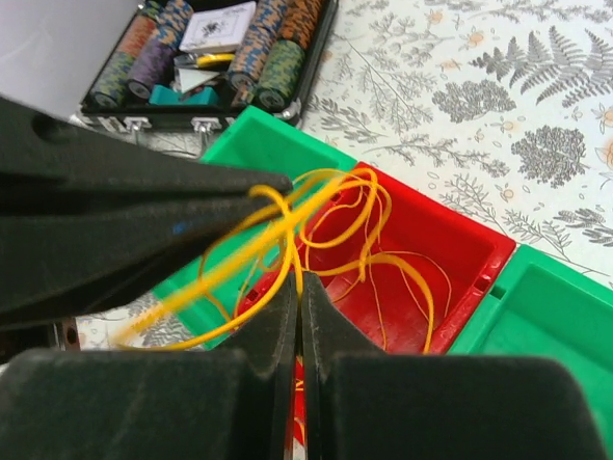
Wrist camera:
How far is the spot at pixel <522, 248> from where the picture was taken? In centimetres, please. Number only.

23.7

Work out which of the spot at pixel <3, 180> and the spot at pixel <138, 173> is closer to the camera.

spot at pixel <3, 180>

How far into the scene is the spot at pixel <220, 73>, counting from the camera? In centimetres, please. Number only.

48.1

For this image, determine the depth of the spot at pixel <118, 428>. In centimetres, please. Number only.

3.1

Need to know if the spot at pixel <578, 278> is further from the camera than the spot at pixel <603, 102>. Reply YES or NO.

NO.

